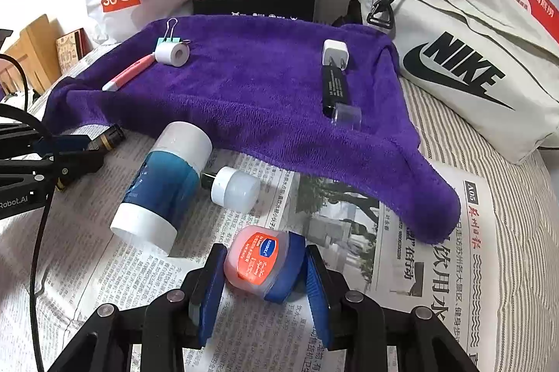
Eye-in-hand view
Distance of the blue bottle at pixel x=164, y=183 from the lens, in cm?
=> 11.8 cm
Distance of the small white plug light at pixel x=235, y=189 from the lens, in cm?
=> 12.8 cm
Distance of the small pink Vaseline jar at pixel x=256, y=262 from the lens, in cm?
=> 10.6 cm
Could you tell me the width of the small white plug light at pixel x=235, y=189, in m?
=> 0.026 m
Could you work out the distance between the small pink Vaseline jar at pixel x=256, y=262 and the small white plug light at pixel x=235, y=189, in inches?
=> 1.7 in
